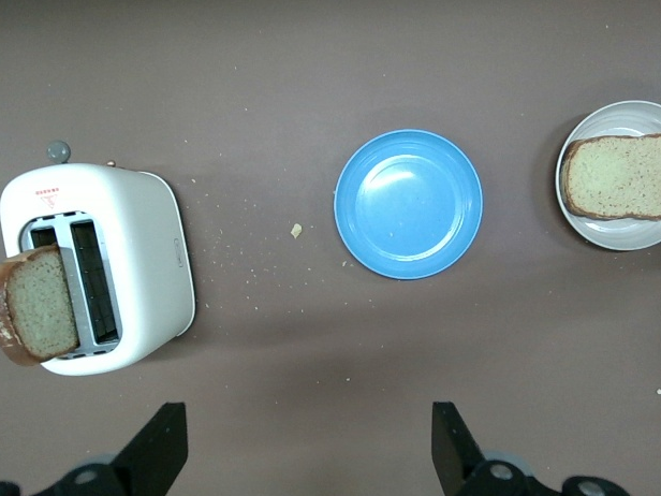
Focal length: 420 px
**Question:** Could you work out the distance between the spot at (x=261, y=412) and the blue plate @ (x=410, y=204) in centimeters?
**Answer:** Approx. 36.8 cm.

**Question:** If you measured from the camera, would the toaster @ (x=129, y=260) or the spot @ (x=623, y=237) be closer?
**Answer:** The toaster.

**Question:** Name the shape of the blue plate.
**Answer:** Round

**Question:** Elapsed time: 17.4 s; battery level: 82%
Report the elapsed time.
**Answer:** The elapsed time is 17.4 s.

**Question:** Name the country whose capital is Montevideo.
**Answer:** Uruguay

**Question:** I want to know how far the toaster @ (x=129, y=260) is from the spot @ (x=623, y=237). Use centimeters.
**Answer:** Approx. 63.0 cm.

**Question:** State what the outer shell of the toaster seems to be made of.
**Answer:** White plastic, by the look of it

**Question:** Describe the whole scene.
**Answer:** A white toaster with a slice of bread at one of its slots sits on the left of a grey-brown surface scattered with crumbs. An empty blue plate is near the middle, and a white plate holding another slice of bread is at the right edge. Two dark gripper fingers reach in from the bottom.

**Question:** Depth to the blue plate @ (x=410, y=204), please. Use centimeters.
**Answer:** Approx. 57.0 cm.

